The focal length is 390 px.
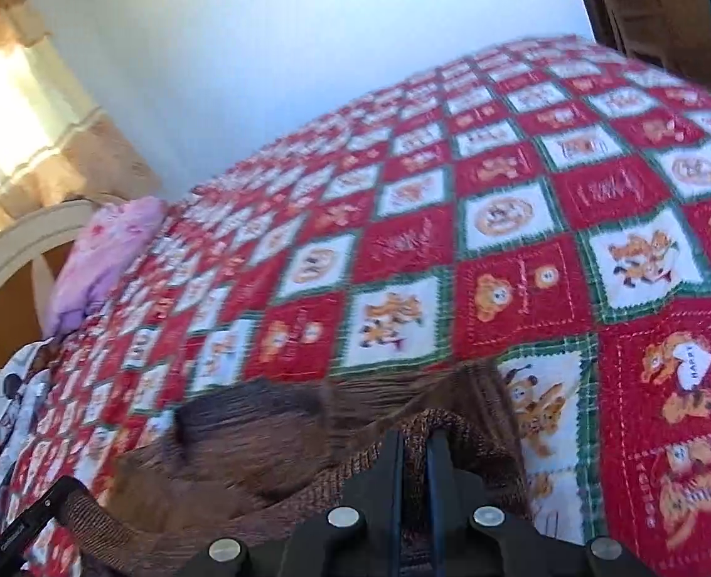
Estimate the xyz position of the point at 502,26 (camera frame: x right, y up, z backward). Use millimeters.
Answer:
(681, 1394, -1550)

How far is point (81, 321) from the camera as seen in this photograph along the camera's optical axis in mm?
1057

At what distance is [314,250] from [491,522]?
372 millimetres

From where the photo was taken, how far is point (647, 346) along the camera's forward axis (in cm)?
16.2

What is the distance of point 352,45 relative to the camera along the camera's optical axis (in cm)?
176.5

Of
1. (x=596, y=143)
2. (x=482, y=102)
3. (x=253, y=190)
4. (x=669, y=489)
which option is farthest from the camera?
(x=253, y=190)

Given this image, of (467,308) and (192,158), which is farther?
(192,158)

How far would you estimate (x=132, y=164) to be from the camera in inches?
67.75

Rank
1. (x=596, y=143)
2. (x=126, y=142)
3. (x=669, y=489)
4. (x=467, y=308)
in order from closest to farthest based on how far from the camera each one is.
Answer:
(x=669, y=489), (x=467, y=308), (x=596, y=143), (x=126, y=142)

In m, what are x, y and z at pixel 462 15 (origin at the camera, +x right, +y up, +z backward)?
(0.472, 1.428, -1.560)

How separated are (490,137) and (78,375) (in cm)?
92.3

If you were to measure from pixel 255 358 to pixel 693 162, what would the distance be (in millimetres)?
438

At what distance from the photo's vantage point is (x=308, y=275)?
0.384 m

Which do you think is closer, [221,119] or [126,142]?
[126,142]

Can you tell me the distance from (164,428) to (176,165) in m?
2.246

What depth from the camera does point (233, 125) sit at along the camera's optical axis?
6.976 ft

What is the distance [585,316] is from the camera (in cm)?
20.0

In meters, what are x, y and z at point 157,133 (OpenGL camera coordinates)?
(-1.259, 0.991, -2.052)

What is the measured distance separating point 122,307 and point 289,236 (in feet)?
1.979

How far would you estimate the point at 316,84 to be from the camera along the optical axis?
1930 mm

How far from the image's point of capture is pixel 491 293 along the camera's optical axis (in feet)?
0.844

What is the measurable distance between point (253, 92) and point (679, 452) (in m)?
2.360

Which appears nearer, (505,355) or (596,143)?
(505,355)
